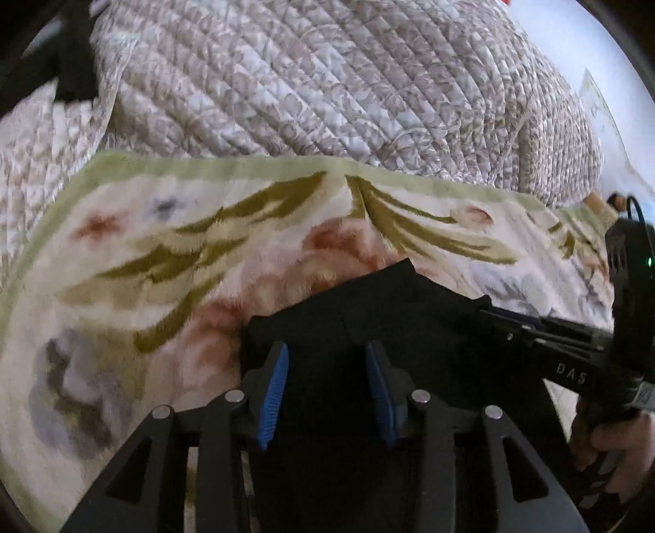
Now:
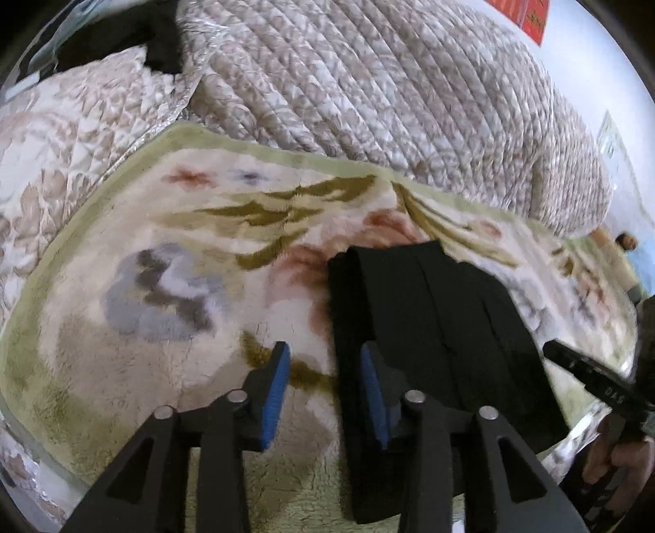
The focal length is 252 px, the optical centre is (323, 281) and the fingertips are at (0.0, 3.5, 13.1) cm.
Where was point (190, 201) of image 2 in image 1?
[92, 263]
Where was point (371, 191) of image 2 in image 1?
[317, 195]
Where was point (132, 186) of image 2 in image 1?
[42, 253]
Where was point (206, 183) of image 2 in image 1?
[114, 231]
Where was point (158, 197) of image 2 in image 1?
[63, 264]
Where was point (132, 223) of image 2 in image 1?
[40, 304]
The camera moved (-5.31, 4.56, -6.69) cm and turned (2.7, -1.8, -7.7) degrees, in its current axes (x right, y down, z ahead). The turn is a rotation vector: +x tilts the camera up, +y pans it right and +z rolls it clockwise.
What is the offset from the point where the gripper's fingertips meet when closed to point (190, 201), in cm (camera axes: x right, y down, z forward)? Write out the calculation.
Same point in image 1: (92, 263)
Lens distortion: too large to triangulate
Depth by eye ≈ 21.7 cm
Right of the camera ≈ -13.3 cm
Down from the camera ≈ -7.9 cm
From the fingertips = (right, down, depth) - fingertips = (-13.3, -7.9, 21.7) - (0.0, 3.5, 13.1) = (-13.3, -11.4, 8.6) cm
Between the fingers? no
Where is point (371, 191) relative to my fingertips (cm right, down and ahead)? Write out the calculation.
Same point in image 1: (317, 195)
Lens distortion: too large to triangulate
Depth by eye ≈ 33.0 cm
Right of the camera ≈ 6.6 cm
Down from the camera ≈ -12.5 cm
From the fingertips = (right, down, depth) - fingertips = (6.6, -12.5, 33.0) - (0.0, 3.5, 13.1) = (6.6, -16.0, 19.9) cm
Between the fingers? no
